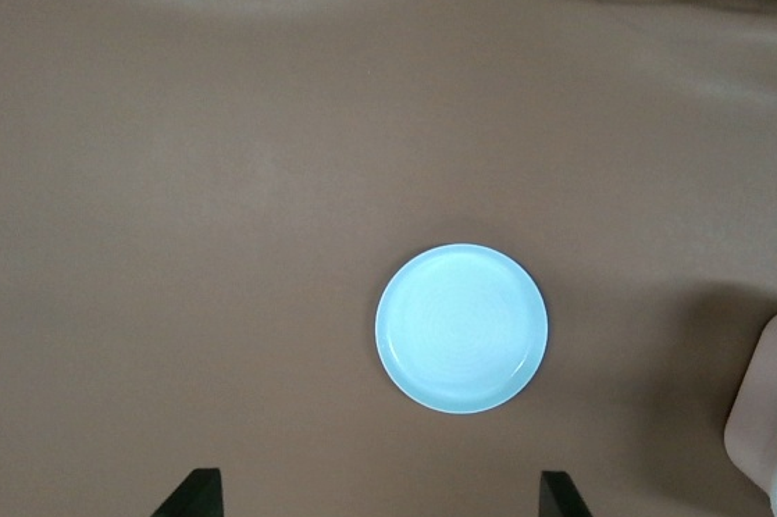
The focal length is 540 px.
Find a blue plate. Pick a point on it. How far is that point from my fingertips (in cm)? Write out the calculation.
Where the fingertips would meet: at (380, 501), depth ≈ 16.4 cm
Blue plate: at (460, 316), depth ≈ 59.4 cm
Forward = object depth - fingertip depth = 59.4 - 16.4 = 43.0 cm
Right of the fingertips ≈ 6.1 cm
Down from the fingertips ≈ -4.2 cm
Total distance = √(forward² + right² + down²) = √(43.0² + 6.1² + (-4.2)²) = 43.6 cm
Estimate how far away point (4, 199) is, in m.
0.604
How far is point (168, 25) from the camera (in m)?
0.579
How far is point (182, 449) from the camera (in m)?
0.628
